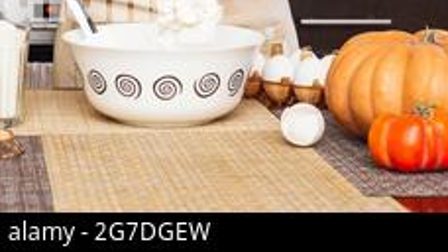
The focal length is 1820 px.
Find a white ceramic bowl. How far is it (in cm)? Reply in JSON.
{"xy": [164, 73], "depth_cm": 241.9}
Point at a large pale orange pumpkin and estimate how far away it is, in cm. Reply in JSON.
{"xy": [431, 81], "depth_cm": 230.7}
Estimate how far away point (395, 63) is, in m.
2.337
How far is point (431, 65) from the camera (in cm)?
231.6
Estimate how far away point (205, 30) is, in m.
2.575
